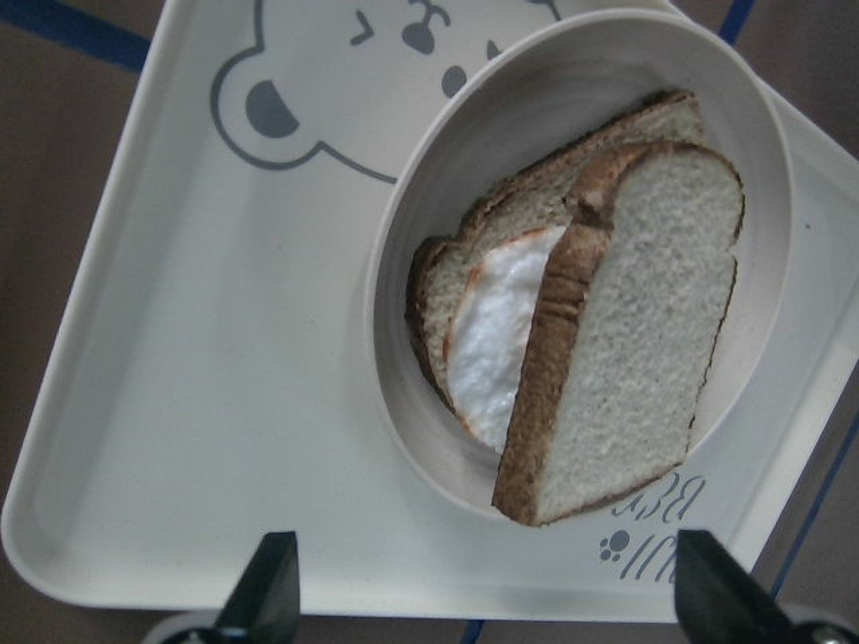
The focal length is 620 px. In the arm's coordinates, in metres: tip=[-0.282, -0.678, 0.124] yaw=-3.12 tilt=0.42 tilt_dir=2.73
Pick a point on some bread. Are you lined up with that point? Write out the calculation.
Bread: pixel (636, 285)
Spot straight below the gripper: (383, 420)
Offset right in the image: about 0.077 m
Offset up in the image: about 0.053 m
Image right, in the arm's axes = (cos(yaw), sin(yaw)) = (cos(-3.12), sin(-3.12)) = (-1.000, -0.022)
Image up, in the arm's axes = (-sin(yaw), cos(yaw)) = (0.022, -1.000)
Move = offset right * image right + offset up * image up = 0.077 * (-1.000, -0.022) + 0.053 * (0.022, -1.000) = (-0.076, -0.055) m
Goal = tip + move = (-0.282, -0.678) + (-0.076, -0.055) = (-0.358, -0.733) m
Length of the move = sqrt((-0.076)^2 + (-0.055)^2) = 0.094 m
Lined up (within 0.02 m)? 0.094 >= 0.02, so no
